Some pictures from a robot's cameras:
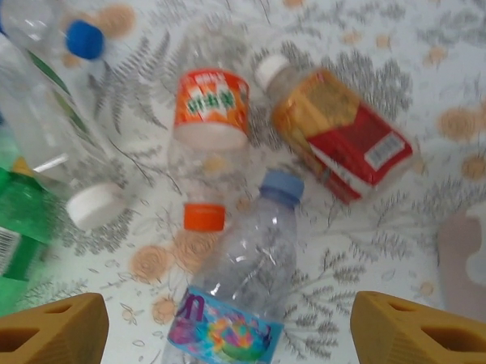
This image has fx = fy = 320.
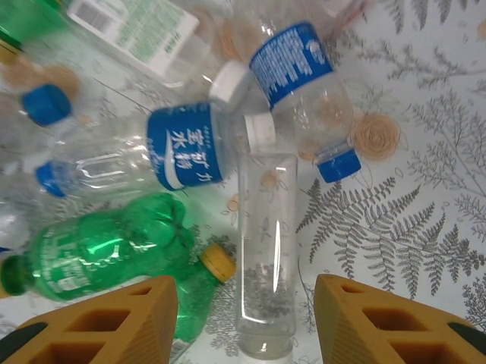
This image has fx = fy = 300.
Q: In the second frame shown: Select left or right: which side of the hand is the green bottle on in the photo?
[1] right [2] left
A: 2
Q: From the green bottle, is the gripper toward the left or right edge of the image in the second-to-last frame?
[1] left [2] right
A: 2
